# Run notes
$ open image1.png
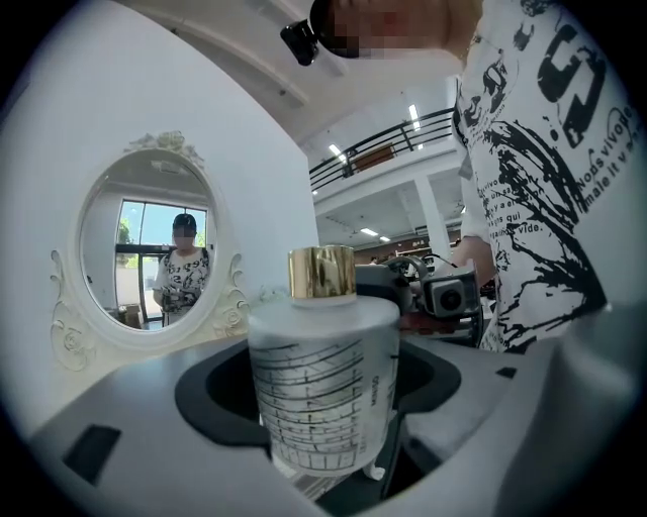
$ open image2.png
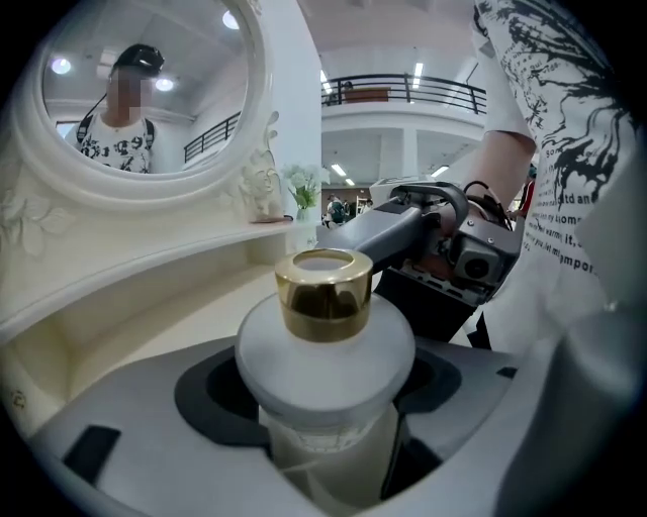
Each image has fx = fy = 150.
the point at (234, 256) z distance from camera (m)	0.31
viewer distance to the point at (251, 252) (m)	0.34
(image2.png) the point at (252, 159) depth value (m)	0.31
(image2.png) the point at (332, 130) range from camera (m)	2.64
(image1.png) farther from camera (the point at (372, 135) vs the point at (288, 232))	point at (372, 135)
